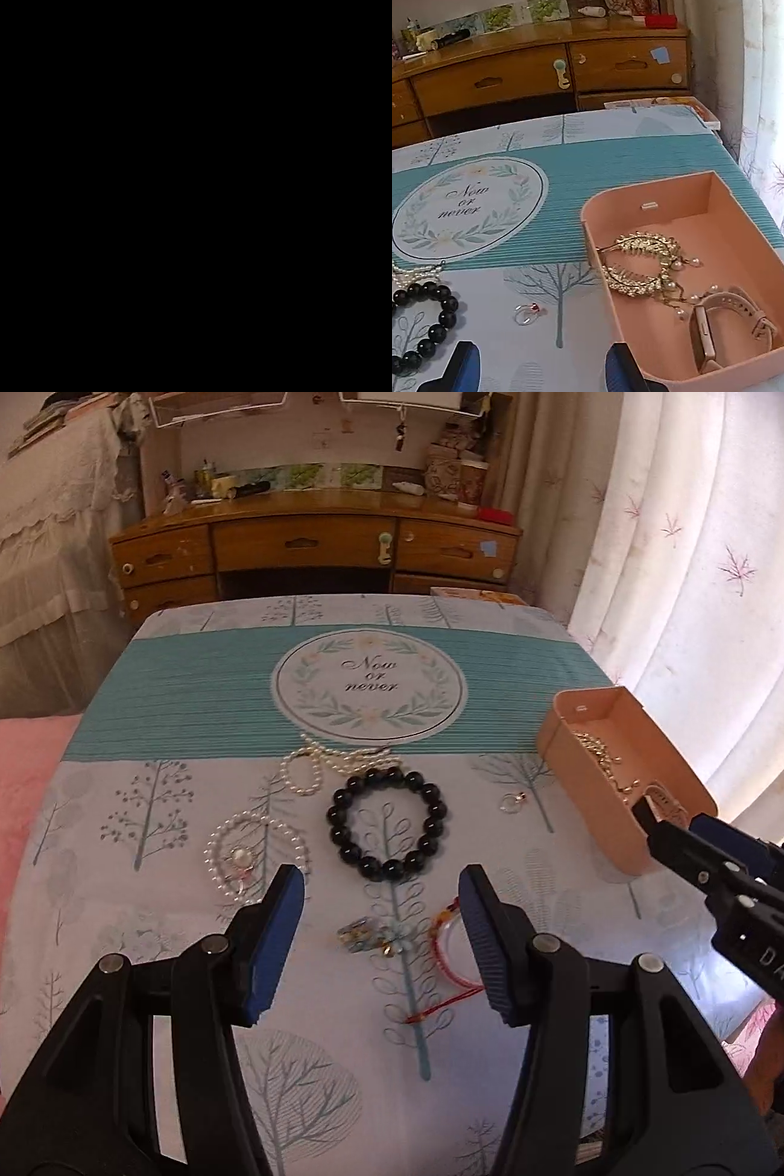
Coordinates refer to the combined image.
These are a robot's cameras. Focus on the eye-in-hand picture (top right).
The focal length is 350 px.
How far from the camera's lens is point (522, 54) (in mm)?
951

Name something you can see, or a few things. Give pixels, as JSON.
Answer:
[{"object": "ring", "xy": [525, 314]}]

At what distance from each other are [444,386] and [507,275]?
8.69 inches

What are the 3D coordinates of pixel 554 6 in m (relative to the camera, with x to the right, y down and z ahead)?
(-0.115, -0.831, 1.349)

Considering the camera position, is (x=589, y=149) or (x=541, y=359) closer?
(x=541, y=359)

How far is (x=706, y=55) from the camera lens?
0.929 meters

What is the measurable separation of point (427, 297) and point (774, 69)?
23.38 inches

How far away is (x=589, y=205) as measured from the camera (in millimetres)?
290

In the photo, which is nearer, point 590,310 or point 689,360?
point 689,360

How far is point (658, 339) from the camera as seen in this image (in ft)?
0.746

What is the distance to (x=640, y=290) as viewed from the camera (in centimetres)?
25.7

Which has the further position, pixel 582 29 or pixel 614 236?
pixel 582 29

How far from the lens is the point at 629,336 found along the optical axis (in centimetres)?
23.1

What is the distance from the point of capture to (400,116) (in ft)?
3.429

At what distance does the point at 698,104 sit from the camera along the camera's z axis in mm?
843

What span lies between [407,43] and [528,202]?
1377 millimetres

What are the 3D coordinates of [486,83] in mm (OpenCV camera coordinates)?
(-297, -356, 1000)

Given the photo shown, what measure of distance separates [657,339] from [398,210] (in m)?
0.363
